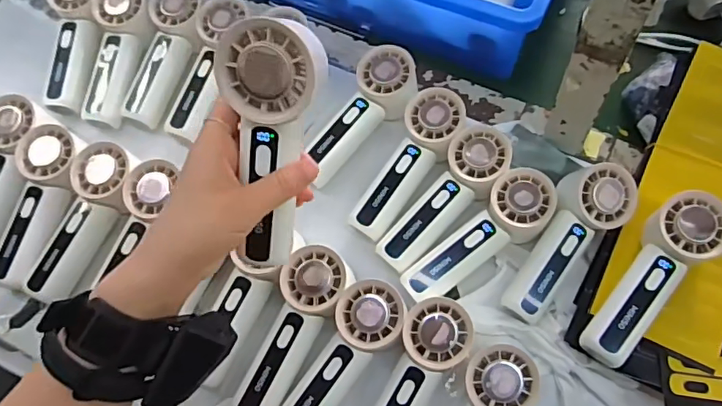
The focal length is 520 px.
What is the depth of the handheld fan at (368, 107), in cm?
50.9
